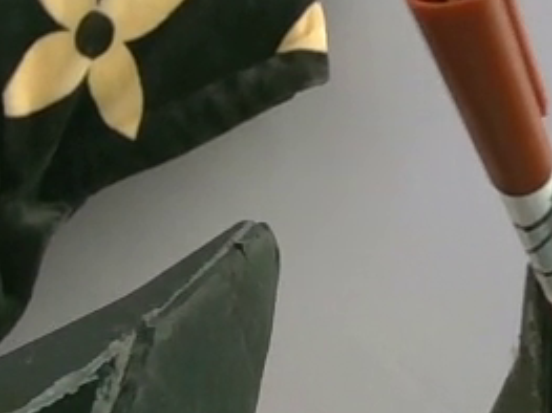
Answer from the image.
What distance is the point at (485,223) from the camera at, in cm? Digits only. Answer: 79.3
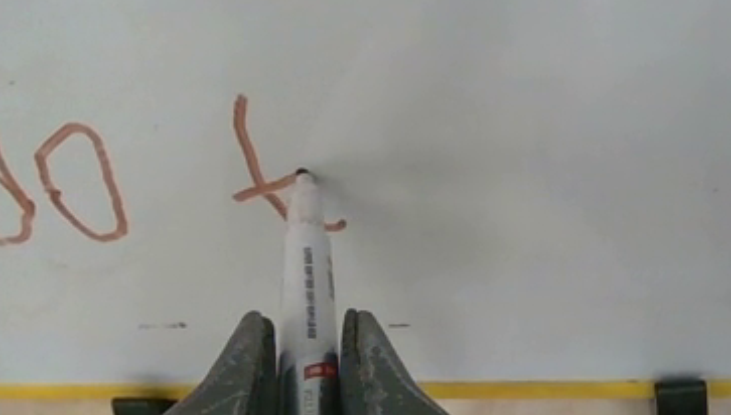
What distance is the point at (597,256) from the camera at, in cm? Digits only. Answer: 21.8
